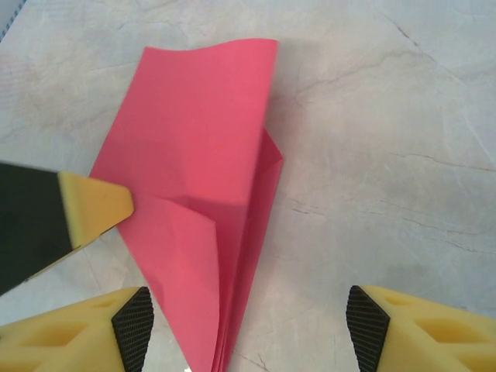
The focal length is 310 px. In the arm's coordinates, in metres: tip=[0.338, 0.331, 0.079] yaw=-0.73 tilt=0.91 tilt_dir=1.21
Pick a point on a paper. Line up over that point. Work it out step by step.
Paper: at (188, 143)
Where the gripper would land: (306, 302)
Offset right in the picture ~ -0.056 m
Offset up in the picture ~ 0.088 m
Picture right, in the arm's axes = (cos(yaw), sin(yaw)) = (cos(-0.73), sin(-0.73)) = (0.745, -0.667)
Picture up, in the arm's axes = (-sin(yaw), cos(yaw)) = (0.667, 0.745)
Move = offset right * picture right + offset up * picture up = -0.056 * (0.745, -0.667) + 0.088 * (0.667, 0.745) = (0.017, 0.103) m
Goal = tip + move = (0.338, 0.331) + (0.017, 0.103) = (0.355, 0.434) m
Length of the move = sqrt(0.017**2 + 0.103**2) = 0.104 m
Lined up before the move (within 0.02 m)? 0.104 >= 0.02, so no
